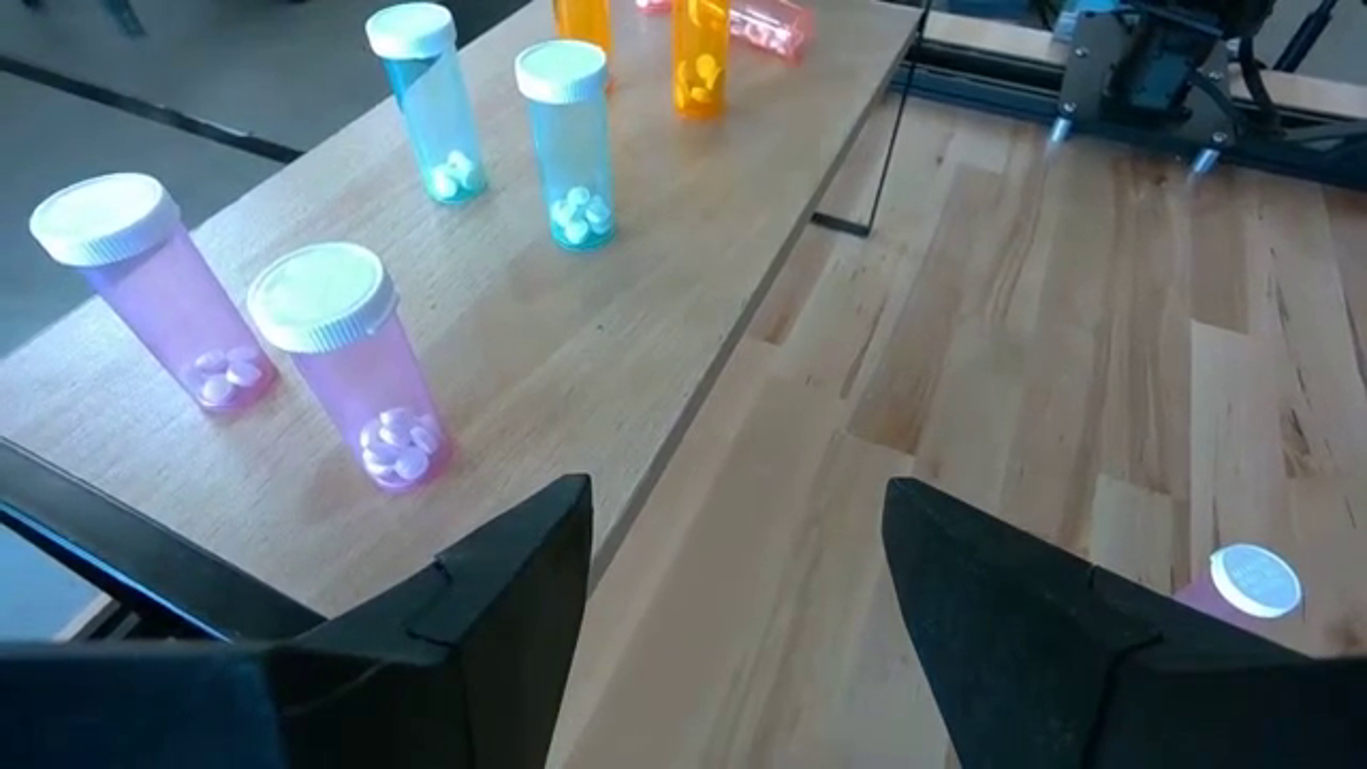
Would a ruler show the white cap near (321,297) as wider than 5 centimeters?
nope
